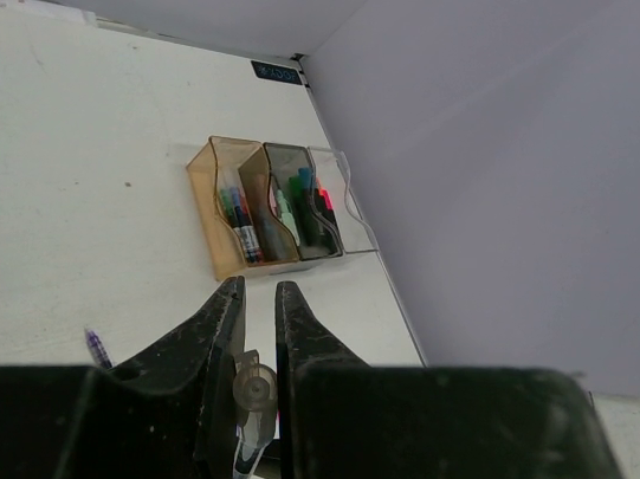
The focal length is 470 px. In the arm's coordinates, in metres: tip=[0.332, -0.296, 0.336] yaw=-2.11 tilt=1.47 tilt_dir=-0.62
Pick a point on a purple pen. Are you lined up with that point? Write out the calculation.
Purple pen: pixel (96, 349)
Going straight down, the gripper lands at: (10, 424)
Gap right in the picture ≈ 0.052 m
Gap up in the picture ≈ 0.072 m
Picture right, in the arm's axes = (cos(yaw), sin(yaw)) = (cos(-2.11), sin(-2.11)) = (-0.513, -0.858)
Picture up, in the arm's axes = (-sin(yaw), cos(yaw)) = (0.858, -0.513)
Move = gap right × picture right + gap up × picture up = 0.052 × (-0.513, -0.858) + 0.072 × (0.858, -0.513) = (0.035, -0.082) m
Goal = tip + move = (0.332, -0.296) + (0.035, -0.082) = (0.367, -0.378) m
Length of the move = √(0.035² + (-0.082)²) = 0.089 m
Lined up (within 0.02 m)? 0.089 ≥ 0.02, so no
